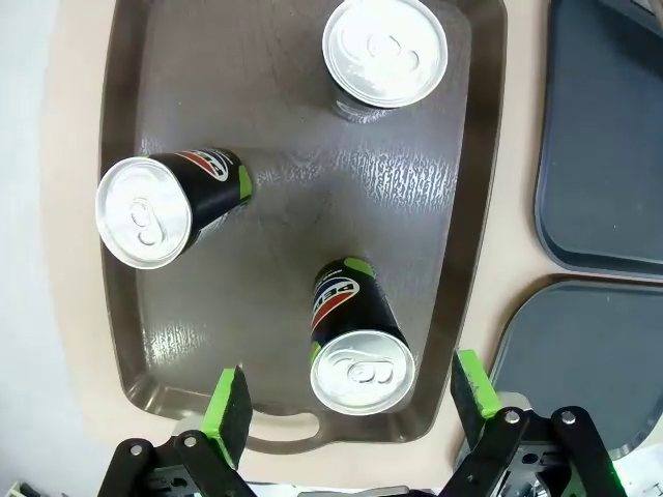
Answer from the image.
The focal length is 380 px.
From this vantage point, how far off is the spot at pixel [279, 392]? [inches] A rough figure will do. The spot at pixel [279, 392] sits about 13 inches away.
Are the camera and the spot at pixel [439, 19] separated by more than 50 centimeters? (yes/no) No.
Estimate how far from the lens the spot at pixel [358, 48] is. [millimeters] The depth is 135 millimeters.
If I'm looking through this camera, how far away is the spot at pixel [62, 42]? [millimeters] Estimated at 227 millimeters.
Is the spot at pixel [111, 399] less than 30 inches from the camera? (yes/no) Yes.
